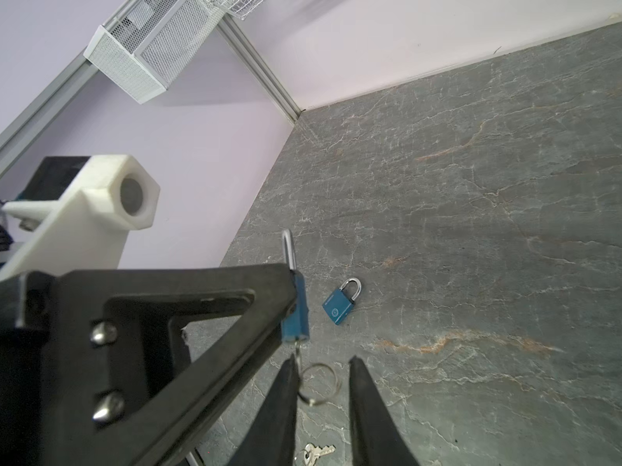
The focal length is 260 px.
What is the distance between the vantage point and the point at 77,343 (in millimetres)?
84

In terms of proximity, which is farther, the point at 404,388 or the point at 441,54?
the point at 441,54

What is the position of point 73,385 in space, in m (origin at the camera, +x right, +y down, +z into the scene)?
(-0.067, 0.040, 0.079)

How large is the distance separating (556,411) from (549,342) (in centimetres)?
5.0

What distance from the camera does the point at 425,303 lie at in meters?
0.305

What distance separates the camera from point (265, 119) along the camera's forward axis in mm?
739

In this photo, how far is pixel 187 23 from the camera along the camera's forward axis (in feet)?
1.451

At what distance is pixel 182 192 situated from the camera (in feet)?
2.008

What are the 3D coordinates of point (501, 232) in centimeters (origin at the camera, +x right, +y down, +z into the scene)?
(21.8, -0.1, 28.8)

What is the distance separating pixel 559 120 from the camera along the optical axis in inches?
11.87

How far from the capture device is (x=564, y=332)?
0.222 m

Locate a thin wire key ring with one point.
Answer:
[320, 383]

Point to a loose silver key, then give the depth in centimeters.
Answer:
(317,449), 30.9 centimeters

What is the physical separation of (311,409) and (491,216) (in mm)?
312

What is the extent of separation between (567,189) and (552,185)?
0.56 inches

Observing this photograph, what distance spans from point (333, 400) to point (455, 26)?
1.897ft

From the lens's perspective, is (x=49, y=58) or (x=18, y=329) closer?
(x=18, y=329)

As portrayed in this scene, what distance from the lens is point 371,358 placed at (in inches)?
12.46

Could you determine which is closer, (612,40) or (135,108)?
(612,40)
